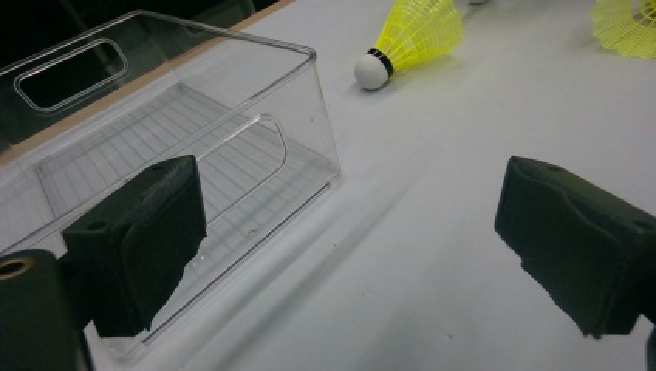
<question>Which one's further back, the point at <413, 337> or the point at <314, 283>?</question>
<answer>the point at <314, 283></answer>
<question>Which one's further back, the point at <447, 323> or the point at <79, 269>?</question>
<answer>the point at <447, 323></answer>
<question>Which one's further back, the point at <75, 87> or the point at <28, 45>?</question>
<answer>the point at <28, 45></answer>
<question>Please determine how far apart the point at <446, 48> and the point at <413, 337> are.</question>
<answer>approximately 223 mm</answer>
<question>Estimate how far from the lens the point at <446, 48> is.</question>
<answer>approximately 266 mm</answer>
